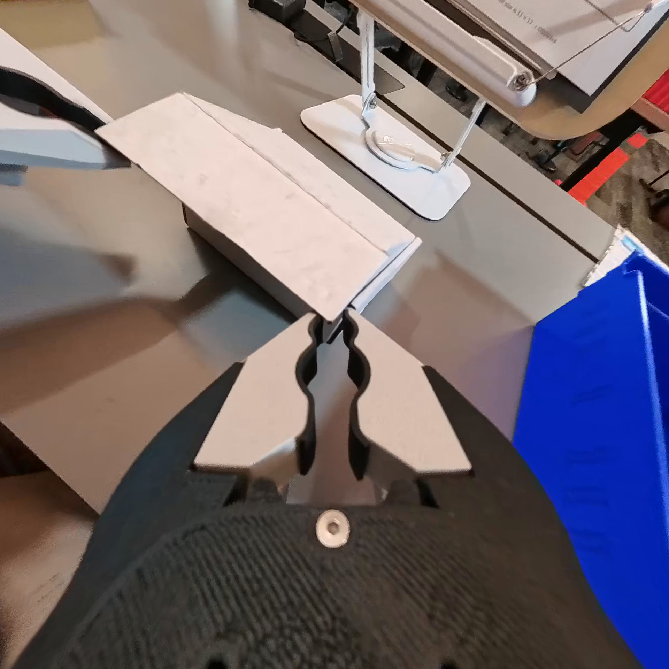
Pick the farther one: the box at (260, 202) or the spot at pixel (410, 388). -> the box at (260, 202)
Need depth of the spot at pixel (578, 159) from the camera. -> 120.6 inches
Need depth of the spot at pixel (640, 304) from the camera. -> 7.6 inches
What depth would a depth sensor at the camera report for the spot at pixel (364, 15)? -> 10.9 inches
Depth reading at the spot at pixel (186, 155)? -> 5.6 inches
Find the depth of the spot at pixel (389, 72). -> 20.8 inches
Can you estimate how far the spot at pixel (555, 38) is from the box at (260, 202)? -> 10.2 inches
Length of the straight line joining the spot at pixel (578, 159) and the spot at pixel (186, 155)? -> 173.2 inches
